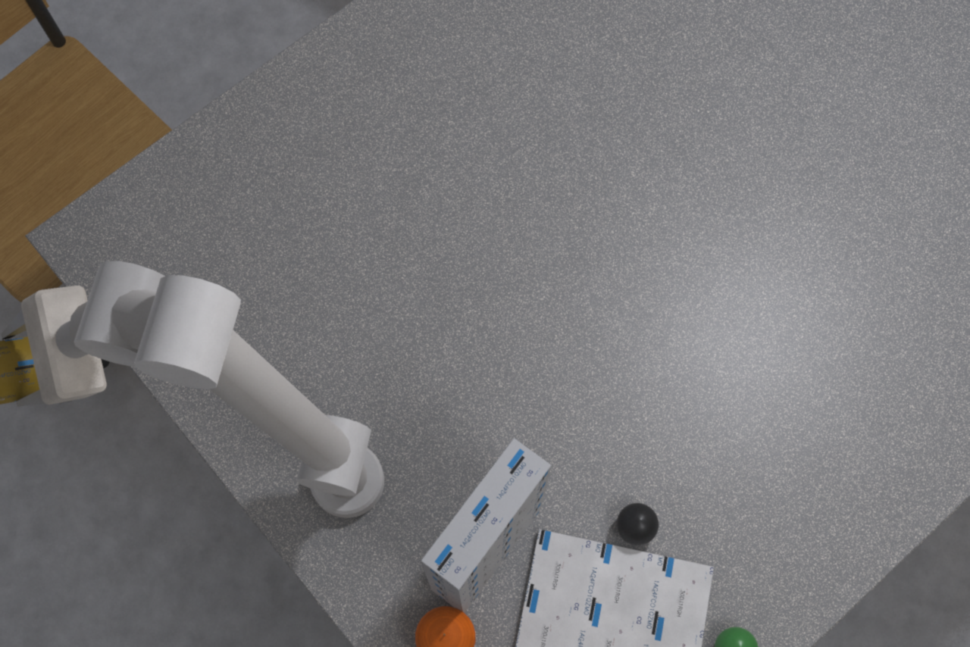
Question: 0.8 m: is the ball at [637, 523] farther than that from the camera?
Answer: Yes.

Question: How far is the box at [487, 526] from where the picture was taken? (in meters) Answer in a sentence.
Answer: The camera sees the box at [487, 526] at a depth of 1.4 m.

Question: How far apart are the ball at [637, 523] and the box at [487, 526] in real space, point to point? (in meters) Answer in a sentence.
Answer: The box at [487, 526] lies at a distance from the ball at [637, 523] of about 0.3 m.

